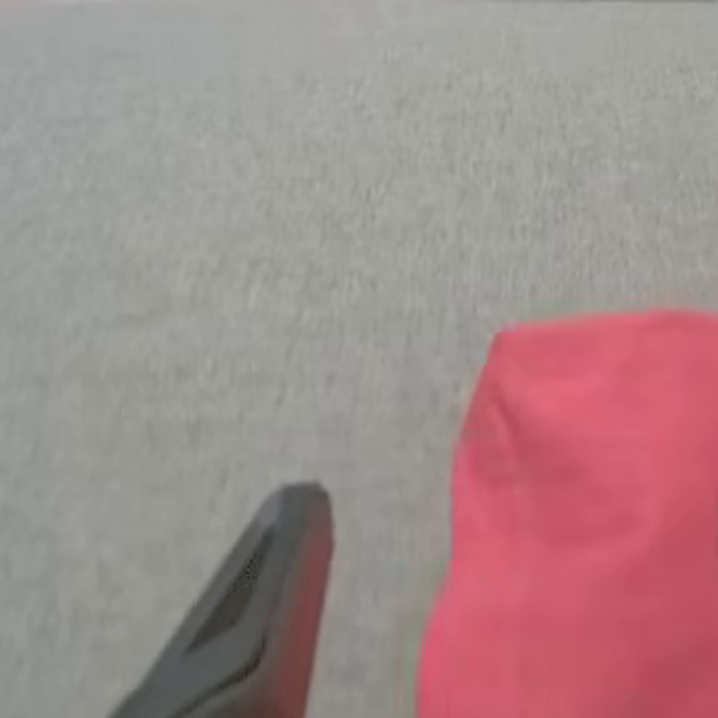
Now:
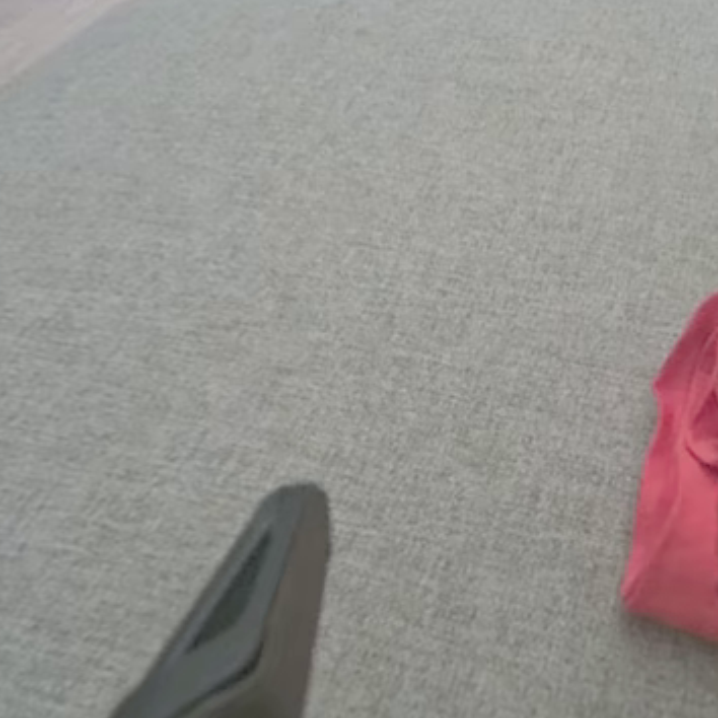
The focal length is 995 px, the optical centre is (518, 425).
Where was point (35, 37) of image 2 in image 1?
out of view
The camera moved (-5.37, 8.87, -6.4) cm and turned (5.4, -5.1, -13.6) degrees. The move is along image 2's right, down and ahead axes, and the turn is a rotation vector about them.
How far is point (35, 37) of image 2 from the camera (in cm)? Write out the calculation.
In image 1: out of view, so can't triangulate
Estimated depth ≈ 101.1 cm
